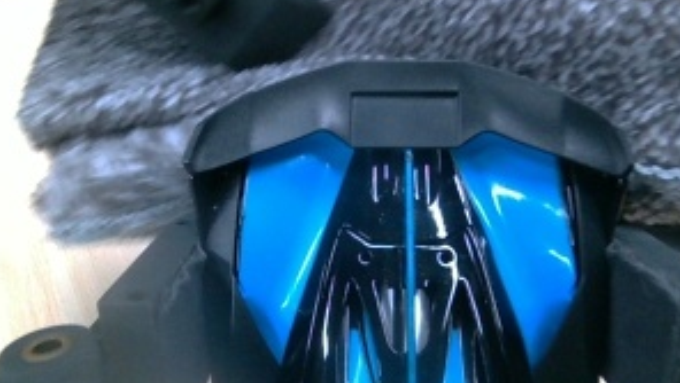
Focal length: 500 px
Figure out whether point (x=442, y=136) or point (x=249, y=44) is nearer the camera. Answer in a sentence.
Between point (x=442, y=136) and point (x=249, y=44), the nearer to the camera turns out to be point (x=442, y=136).
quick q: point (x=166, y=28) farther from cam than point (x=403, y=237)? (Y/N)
Y.
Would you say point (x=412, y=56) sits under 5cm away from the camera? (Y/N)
N.
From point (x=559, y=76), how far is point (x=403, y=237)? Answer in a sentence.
In the real scene, point (x=559, y=76) and point (x=403, y=237) are separated by 3.4cm, point to point.
